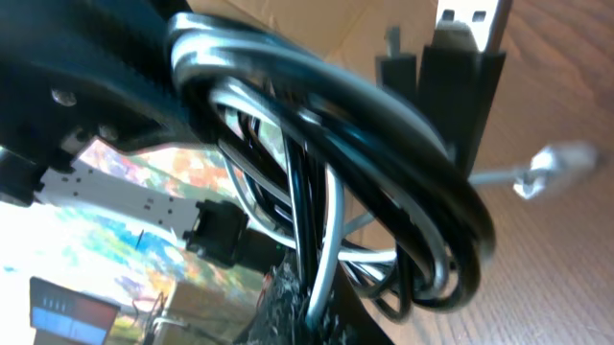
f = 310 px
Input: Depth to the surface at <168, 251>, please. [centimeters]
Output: 144.9 centimeters
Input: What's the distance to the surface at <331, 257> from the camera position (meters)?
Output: 0.074 meters
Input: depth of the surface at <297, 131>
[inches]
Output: 2.8 inches
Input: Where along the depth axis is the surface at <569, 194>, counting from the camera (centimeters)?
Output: 19.8 centimeters
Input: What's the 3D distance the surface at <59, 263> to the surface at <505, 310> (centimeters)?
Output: 168.6 centimeters
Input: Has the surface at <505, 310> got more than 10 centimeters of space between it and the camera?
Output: Yes
